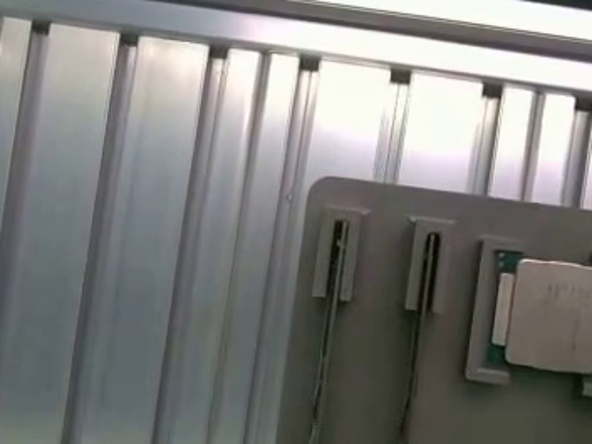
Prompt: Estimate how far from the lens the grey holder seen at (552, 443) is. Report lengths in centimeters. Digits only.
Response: 25.9

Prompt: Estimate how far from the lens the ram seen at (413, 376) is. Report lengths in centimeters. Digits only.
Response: 26.4

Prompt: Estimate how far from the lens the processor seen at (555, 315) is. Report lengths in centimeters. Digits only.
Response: 25.1

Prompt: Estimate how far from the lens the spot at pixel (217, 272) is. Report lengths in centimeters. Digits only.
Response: 28.8

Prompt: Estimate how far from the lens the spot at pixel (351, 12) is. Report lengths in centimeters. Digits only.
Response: 29.0

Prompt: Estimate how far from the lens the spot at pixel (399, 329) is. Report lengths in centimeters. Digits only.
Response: 26.8

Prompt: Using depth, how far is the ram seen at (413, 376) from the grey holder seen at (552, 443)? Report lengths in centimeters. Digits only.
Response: 6.4

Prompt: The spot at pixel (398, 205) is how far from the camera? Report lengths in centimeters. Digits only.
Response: 27.5

